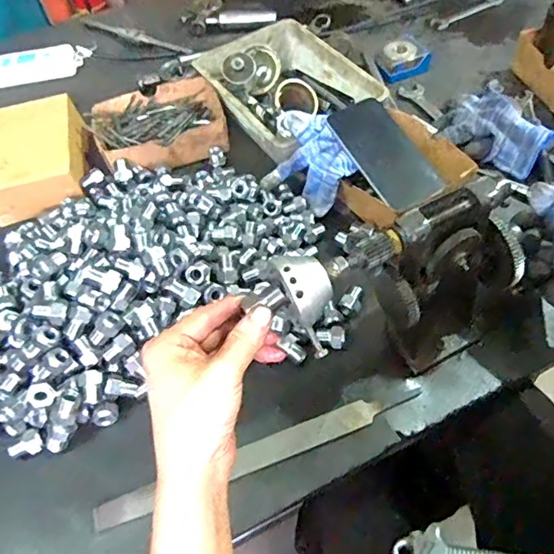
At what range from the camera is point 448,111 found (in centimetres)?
68.5

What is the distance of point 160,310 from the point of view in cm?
48.2

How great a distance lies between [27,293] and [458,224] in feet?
1.352

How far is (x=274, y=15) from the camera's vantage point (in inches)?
35.22

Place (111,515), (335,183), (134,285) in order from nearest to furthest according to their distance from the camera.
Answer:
(111,515) → (134,285) → (335,183)

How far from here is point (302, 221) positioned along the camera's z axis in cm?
59.3

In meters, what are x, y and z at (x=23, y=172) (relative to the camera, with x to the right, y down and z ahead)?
(-0.315, -0.130, 0.641)

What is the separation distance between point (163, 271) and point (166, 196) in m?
0.114

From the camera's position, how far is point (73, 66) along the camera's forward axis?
0.877m

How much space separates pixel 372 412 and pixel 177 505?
22.5 centimetres

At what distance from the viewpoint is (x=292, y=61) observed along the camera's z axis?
790 millimetres

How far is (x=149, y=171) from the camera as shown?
26.28 inches

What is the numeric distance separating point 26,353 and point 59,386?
44 mm

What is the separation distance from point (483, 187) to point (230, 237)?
10.18 inches

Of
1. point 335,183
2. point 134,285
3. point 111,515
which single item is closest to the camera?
point 111,515

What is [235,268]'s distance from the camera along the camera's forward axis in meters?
0.508

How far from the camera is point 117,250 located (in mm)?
495

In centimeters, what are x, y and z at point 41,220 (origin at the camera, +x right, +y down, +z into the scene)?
(-29.4, -7.1, 64.2)

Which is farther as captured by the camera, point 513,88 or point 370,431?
point 513,88

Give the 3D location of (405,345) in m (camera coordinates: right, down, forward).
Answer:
(0.128, 0.068, 0.495)

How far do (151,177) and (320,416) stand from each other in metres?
0.388

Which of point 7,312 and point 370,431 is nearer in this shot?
point 370,431

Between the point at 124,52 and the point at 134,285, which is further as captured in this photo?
the point at 124,52
